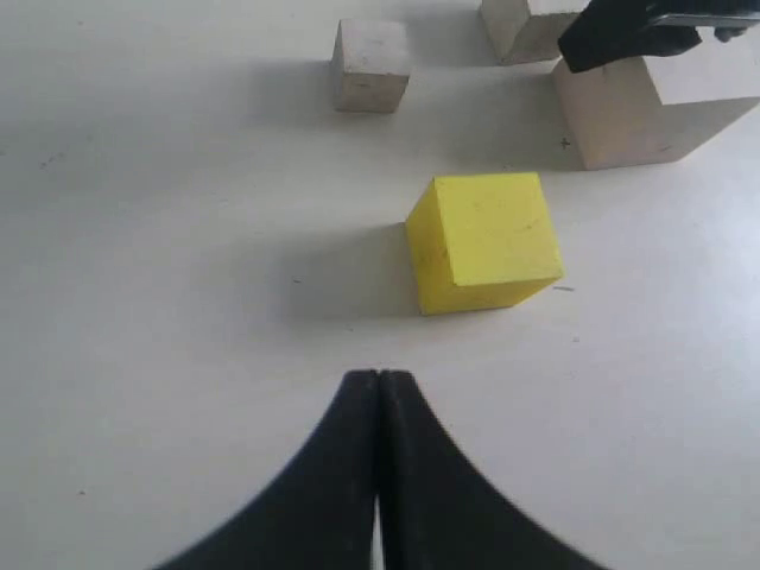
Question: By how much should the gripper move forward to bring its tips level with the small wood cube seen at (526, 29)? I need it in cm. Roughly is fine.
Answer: approximately 30 cm

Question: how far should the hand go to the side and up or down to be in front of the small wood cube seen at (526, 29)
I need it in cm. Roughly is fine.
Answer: 9 cm to the right; 8 cm up

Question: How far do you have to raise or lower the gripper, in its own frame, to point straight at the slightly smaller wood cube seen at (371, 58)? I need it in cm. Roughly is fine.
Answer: 6 cm up

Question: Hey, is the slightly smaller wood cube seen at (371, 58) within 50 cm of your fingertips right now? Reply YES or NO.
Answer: YES

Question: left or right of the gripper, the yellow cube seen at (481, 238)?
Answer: right

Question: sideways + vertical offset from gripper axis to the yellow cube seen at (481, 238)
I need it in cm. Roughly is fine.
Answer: 5 cm to the right; 2 cm down

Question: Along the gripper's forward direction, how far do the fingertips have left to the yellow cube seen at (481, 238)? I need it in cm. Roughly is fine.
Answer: approximately 18 cm

